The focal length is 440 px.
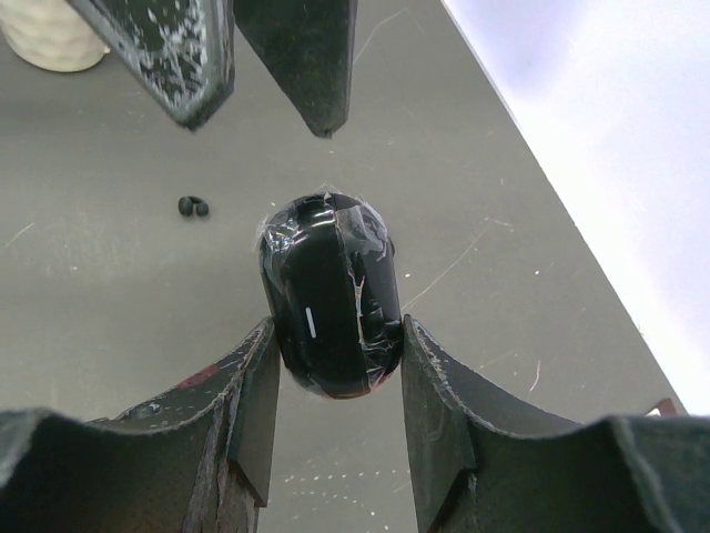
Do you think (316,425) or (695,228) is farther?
(695,228)

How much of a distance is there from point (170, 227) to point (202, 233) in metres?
0.029

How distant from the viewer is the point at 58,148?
1.278 feet

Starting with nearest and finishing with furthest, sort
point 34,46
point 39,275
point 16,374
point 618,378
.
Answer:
point 16,374 < point 39,275 < point 34,46 < point 618,378

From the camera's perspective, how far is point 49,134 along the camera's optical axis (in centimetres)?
39.2

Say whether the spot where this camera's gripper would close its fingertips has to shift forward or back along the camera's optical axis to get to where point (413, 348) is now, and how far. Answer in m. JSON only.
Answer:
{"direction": "back", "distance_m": 0.027}

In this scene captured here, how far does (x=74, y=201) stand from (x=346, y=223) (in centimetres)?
35.4

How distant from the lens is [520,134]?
0.659 metres

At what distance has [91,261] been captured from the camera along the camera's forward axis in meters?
0.359

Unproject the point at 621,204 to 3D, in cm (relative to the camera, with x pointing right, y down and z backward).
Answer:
(36.3, -8.9, -58.6)

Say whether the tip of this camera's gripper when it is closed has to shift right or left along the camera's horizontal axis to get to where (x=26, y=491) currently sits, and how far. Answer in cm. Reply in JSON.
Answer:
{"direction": "left", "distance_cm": 2.0}

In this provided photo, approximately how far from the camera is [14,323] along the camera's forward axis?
321 mm

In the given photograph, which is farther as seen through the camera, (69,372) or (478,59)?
(478,59)

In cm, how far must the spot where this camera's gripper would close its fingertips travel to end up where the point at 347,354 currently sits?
3.9

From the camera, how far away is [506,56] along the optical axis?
2.253 ft

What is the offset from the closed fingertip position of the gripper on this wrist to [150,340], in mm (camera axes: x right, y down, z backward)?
(-162, 37, -201)

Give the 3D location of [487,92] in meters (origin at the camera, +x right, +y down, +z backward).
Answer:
(0.207, -0.277, -0.676)

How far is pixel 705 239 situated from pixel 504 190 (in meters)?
0.240

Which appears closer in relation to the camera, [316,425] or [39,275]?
[316,425]

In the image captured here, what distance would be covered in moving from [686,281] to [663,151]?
0.540 ft

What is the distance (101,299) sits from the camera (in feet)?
1.148

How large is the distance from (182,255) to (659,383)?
1.910ft

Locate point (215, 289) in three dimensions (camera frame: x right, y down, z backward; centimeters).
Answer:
(-12.4, 1.7, -38.8)

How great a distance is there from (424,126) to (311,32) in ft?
1.496

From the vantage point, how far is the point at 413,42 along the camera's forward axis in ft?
2.161

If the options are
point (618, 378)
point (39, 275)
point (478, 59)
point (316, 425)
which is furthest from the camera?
point (478, 59)

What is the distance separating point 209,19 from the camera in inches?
3.04
